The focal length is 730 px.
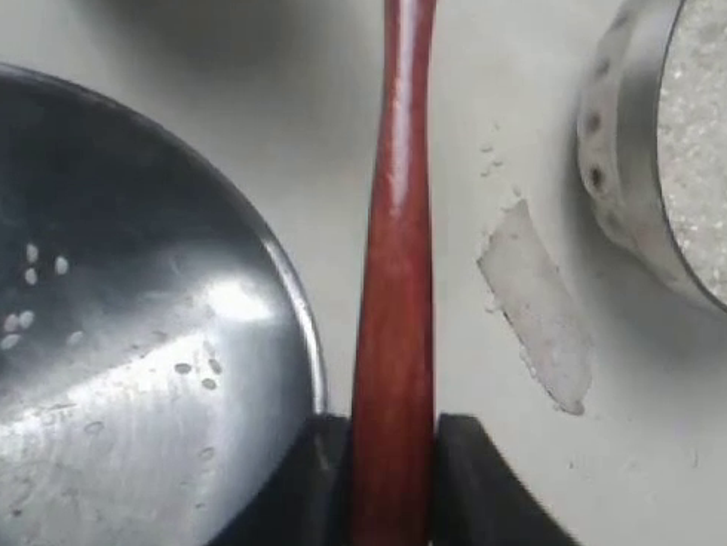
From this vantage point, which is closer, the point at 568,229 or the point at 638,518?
the point at 568,229

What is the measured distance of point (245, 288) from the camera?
8.77 inches

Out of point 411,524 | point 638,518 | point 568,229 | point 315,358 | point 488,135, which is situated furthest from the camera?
point 638,518

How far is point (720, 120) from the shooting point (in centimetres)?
22.8

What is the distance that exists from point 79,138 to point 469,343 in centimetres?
14.7

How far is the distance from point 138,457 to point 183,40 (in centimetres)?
12.2

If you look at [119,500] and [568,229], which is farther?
[568,229]

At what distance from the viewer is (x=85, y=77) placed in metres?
0.205

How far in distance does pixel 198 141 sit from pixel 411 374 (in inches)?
5.19

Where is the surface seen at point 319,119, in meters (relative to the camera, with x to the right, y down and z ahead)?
(-0.014, -0.049, 0.233)

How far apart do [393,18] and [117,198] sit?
4.36 inches

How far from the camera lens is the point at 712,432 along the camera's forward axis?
33.0 cm

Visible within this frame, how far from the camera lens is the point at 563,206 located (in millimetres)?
277

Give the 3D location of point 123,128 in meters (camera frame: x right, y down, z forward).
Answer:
(-0.064, -0.039, 0.200)

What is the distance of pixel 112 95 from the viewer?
20.8cm

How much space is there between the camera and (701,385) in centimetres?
32.3

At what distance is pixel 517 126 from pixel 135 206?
0.137 meters

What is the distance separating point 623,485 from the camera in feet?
1.016

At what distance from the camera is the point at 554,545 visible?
78 millimetres

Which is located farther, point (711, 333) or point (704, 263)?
point (711, 333)

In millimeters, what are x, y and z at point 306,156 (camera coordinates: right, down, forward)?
(-18, -37, 233)

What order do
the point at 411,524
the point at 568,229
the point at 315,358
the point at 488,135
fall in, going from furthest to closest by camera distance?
the point at 568,229
the point at 488,135
the point at 315,358
the point at 411,524

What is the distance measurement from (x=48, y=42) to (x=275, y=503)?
6.33 inches
